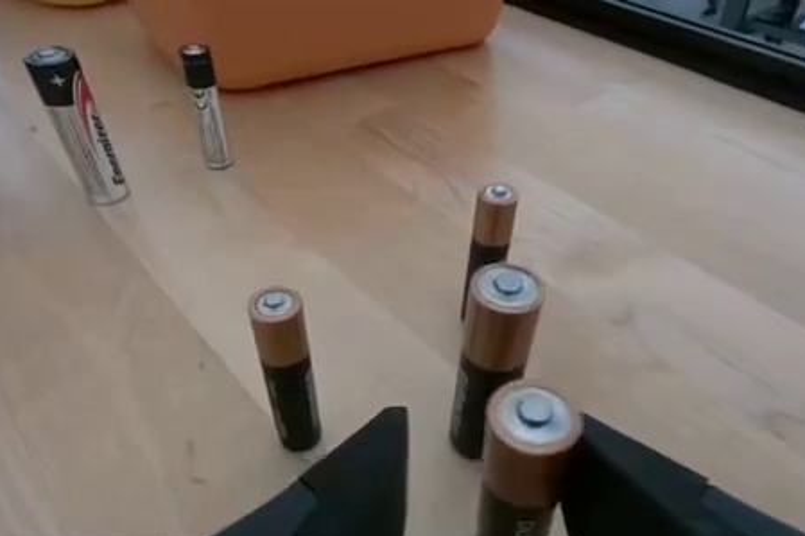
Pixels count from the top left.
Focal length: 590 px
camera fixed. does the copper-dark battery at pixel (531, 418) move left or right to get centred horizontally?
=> Left
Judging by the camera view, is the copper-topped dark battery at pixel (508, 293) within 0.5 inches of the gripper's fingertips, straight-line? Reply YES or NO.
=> NO
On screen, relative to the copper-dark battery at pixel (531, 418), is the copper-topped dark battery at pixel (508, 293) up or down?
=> Up
